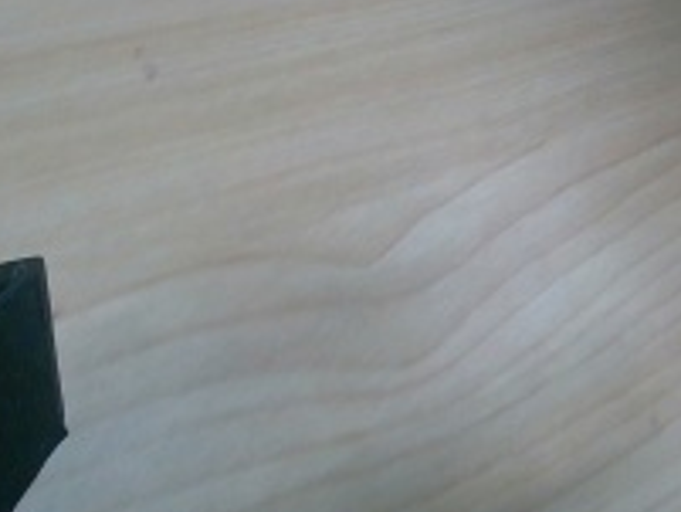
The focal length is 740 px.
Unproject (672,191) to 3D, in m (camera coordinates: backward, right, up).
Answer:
(-0.180, 0.082, 0.016)

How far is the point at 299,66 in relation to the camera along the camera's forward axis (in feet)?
0.630

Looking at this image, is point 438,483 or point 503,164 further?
point 503,164

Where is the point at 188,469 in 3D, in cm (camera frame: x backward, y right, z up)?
(-13.4, -2.8, -3.9)

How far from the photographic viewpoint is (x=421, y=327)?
154 millimetres

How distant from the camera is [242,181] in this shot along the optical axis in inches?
6.68

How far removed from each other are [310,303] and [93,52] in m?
0.091

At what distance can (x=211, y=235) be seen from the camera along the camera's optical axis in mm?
161

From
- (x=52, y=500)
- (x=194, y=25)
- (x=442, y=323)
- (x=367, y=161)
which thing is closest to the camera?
(x=52, y=500)

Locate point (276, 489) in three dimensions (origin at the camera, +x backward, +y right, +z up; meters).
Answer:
(-0.133, -0.012, -0.042)

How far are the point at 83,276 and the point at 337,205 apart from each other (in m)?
0.057

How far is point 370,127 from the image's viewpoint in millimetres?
182

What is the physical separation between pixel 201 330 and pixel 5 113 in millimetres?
76

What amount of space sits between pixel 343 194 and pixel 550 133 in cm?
5.8

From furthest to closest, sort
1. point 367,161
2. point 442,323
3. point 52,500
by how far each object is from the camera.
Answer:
point 367,161
point 442,323
point 52,500

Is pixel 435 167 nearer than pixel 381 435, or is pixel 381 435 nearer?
pixel 381 435

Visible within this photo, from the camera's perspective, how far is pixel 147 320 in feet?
0.489

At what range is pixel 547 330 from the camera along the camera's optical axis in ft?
0.510

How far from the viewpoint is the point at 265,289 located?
155mm

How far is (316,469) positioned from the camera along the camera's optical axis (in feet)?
0.445

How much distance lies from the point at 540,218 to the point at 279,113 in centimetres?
6.8

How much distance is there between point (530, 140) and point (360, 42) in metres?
0.053

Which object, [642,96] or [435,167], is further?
[642,96]
